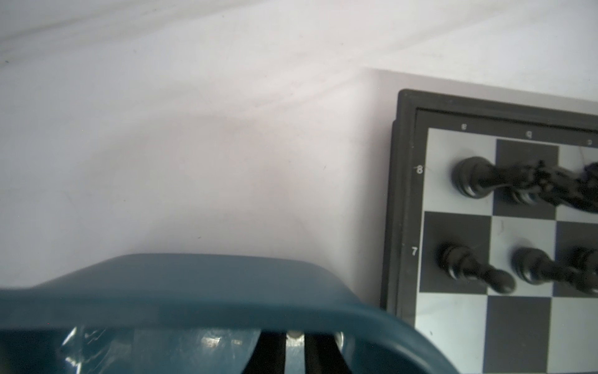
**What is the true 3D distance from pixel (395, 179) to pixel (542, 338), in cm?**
approx 10.7 cm

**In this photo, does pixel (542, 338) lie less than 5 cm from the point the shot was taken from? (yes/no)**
No.

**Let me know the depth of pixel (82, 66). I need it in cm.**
10.1 cm from the camera.

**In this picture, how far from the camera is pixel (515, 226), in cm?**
10.3 cm from the camera.

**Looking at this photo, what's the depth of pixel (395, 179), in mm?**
About 96 mm.

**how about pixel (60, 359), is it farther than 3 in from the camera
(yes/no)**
Yes.

